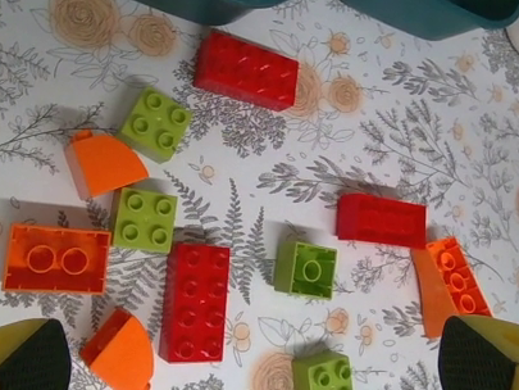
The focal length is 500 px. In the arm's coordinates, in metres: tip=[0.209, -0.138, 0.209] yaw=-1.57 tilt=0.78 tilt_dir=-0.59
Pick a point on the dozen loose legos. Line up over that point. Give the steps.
Dozen loose legos: at (196, 300)
Where the gripper would land: (81, 284)
Offset right in the image ≈ 0.062 m
Offset up in the image ≈ -0.012 m
Image right, in the arm's axes = (cos(yaw), sin(yaw)) = (cos(-1.57), sin(-1.57)) = (0.001, -1.000)
Image up, in the arm's axes = (-sin(yaw), cos(yaw)) = (1.000, 0.001)
Move = offset right × image right + offset up × image up = 0.062 × (0.001, -1.000) + (-0.012) × (1.000, 0.001) = (-0.012, -0.062) m
New position = tip + move = (0.209, -0.138) + (-0.012, -0.062) = (0.197, -0.200) m
Distance to move = √((-0.012)² + (-0.062)²) = 0.063 m
Lined up before the move (within 0.02 m)? 0.063 ≥ 0.02, so no
